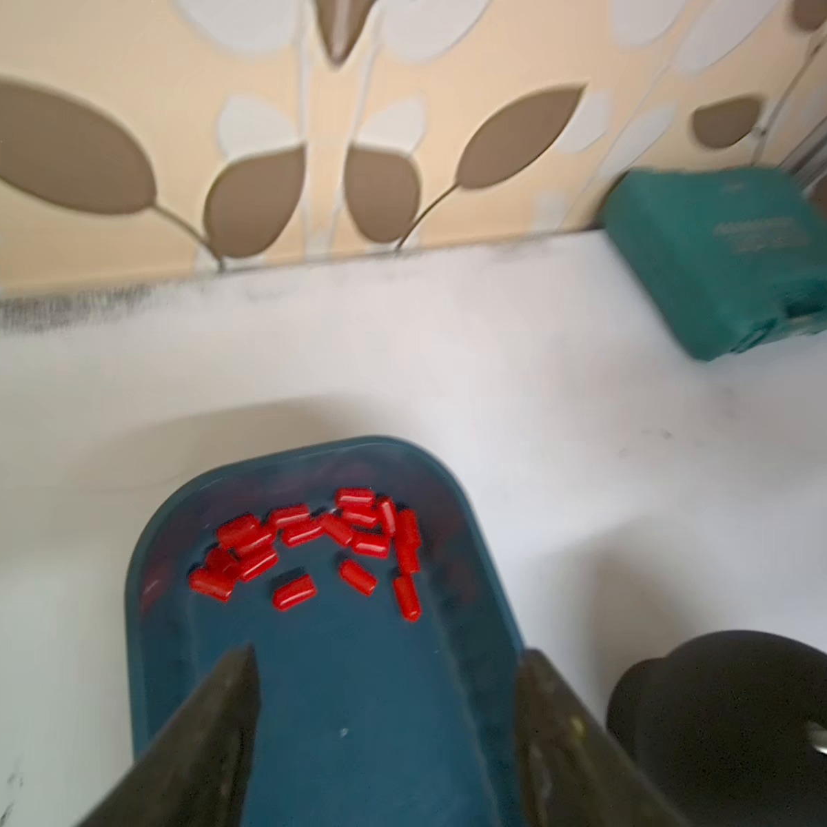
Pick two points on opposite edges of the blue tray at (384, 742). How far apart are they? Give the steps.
Real size ≈ 17.3 cm
Opposite edges: (127, 634), (518, 631)
Size in the image = sqrt((518 - 127)^2 + (634 - 631)^2) = 391 px
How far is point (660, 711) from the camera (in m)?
0.23
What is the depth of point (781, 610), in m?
0.33
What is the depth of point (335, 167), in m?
0.34
